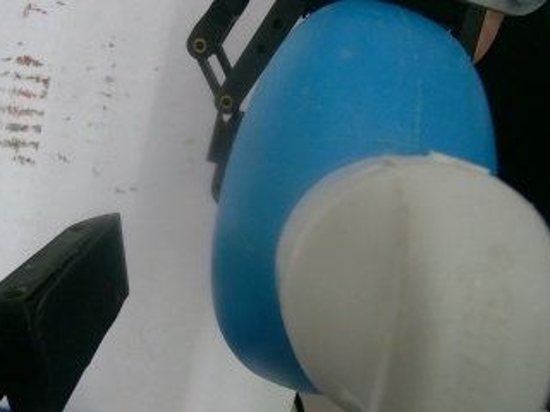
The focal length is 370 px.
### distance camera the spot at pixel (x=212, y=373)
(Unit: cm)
about 28.3 centimeters

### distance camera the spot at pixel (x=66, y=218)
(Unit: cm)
about 24.8 centimeters

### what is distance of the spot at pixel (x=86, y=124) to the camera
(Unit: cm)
about 24.5 centimeters

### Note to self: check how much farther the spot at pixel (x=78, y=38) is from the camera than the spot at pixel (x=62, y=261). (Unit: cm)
about 16.9 centimeters

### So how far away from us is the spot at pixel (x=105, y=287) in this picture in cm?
about 8.1 centimeters

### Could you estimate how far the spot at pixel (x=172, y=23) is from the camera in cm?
about 25.1 centimeters

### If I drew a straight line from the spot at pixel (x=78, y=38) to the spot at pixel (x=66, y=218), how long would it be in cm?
about 12.2 centimeters

